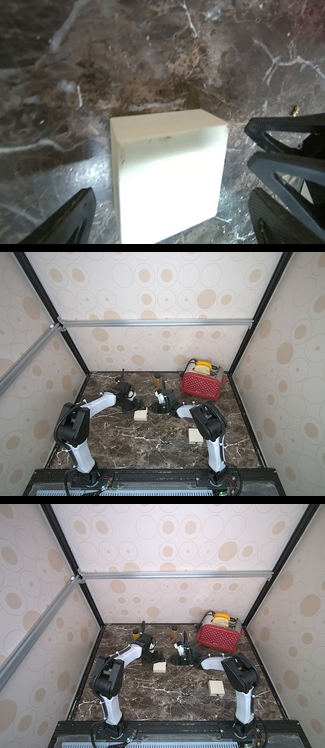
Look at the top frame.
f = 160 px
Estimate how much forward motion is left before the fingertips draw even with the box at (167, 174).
0.010 m.

